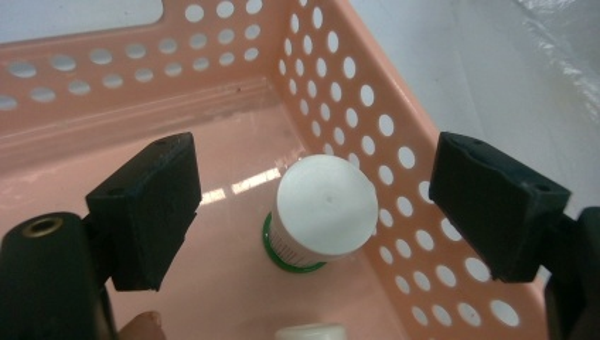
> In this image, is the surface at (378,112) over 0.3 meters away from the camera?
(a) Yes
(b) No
b
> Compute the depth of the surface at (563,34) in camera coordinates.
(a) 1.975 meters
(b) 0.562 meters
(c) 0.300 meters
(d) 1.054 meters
c
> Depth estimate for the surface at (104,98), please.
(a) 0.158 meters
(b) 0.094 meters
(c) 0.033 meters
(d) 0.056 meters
a
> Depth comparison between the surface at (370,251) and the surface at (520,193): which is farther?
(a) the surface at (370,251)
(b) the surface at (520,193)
a
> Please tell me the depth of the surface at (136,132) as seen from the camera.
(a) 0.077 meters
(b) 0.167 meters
b
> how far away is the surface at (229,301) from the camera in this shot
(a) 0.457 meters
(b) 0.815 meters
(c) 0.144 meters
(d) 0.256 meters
c
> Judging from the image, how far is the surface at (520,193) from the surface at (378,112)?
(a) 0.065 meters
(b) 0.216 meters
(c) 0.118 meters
a
